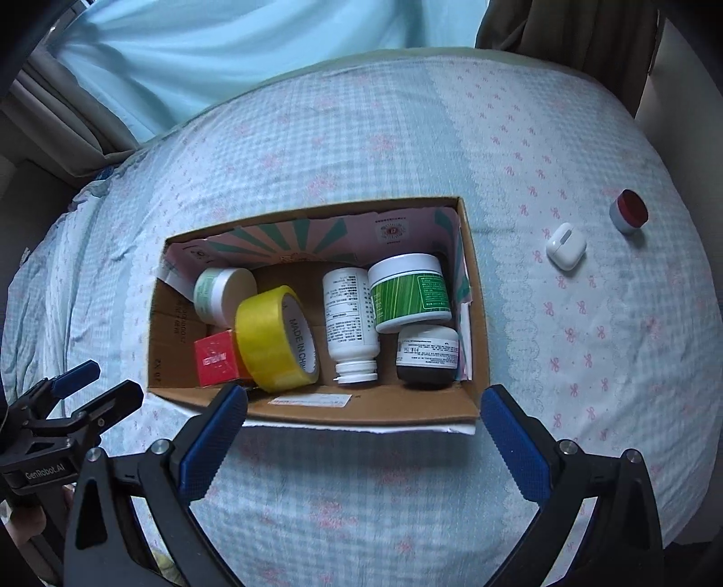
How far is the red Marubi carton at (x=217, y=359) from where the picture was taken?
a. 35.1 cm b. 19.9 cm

b. 19.9 cm

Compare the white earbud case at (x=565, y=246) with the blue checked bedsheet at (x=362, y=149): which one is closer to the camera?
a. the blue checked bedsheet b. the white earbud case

b. the white earbud case

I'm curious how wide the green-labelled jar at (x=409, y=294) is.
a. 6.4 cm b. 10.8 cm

a. 6.4 cm

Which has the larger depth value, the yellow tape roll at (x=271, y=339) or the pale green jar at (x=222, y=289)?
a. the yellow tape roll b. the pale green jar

b. the pale green jar

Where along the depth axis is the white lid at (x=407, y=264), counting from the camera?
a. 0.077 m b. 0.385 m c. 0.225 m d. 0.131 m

c. 0.225 m

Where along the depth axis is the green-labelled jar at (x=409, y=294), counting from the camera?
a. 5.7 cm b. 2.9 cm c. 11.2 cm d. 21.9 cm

d. 21.9 cm

